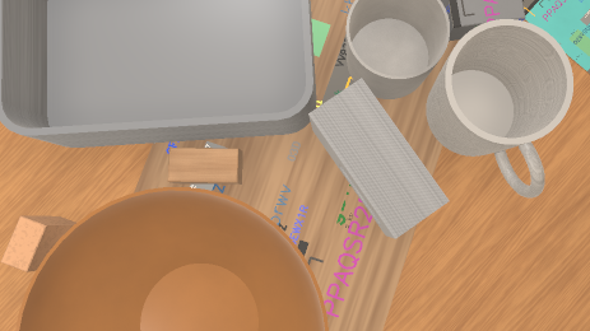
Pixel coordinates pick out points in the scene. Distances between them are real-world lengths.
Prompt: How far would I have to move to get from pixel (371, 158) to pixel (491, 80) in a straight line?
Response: 6 inches

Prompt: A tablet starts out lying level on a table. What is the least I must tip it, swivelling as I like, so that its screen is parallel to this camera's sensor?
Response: 6°

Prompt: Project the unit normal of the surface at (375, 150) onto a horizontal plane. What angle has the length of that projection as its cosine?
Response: 90°

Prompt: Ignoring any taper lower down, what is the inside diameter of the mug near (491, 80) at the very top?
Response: 3 inches

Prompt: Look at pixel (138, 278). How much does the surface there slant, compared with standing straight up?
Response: 47°

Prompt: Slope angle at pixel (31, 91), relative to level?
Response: 90°

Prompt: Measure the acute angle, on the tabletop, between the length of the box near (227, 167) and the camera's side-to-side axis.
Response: 1°

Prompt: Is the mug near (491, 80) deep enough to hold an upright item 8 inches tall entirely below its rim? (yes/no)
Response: No

